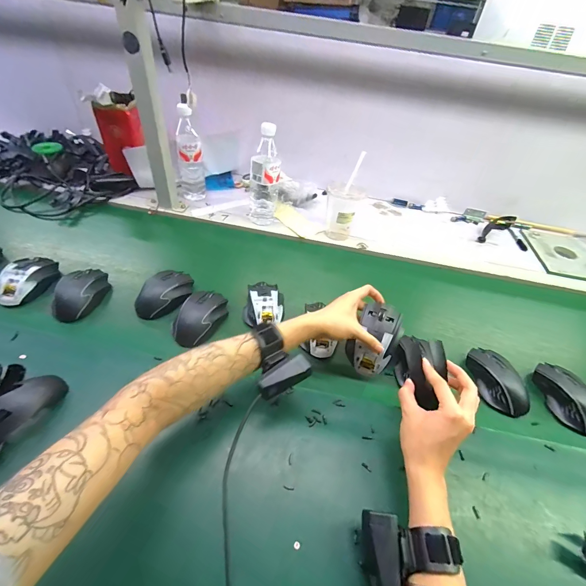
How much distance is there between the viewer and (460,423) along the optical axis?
357 millimetres

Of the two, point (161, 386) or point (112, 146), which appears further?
point (112, 146)

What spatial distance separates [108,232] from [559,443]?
952mm

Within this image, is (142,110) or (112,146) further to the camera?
(112,146)

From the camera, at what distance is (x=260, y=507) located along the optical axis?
0.366 meters

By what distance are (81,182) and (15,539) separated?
0.803 metres

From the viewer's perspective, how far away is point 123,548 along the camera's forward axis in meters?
0.359

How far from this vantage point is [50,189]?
792 mm

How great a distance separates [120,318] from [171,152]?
1.370 feet

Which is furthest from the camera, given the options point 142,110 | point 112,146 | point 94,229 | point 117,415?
point 112,146

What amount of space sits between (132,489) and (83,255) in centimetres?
51.2

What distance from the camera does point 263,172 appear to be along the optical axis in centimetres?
70.7

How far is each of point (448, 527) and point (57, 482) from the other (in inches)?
14.21

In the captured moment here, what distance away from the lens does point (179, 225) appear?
0.797 meters

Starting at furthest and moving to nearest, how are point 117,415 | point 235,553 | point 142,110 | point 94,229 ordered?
point 94,229
point 142,110
point 235,553
point 117,415

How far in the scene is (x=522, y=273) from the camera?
30.08 inches

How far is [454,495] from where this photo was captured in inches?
15.77

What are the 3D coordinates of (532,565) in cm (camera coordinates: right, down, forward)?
(27.4, 31.2, 36.0)

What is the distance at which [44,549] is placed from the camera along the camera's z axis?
0.208 metres

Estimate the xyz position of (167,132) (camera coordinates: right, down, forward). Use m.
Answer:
(-0.285, -0.364, 0.712)

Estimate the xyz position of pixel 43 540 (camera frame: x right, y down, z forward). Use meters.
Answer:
(-0.164, 0.162, 0.206)

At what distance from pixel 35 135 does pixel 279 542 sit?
1251 mm

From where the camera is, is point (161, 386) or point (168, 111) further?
point (168, 111)
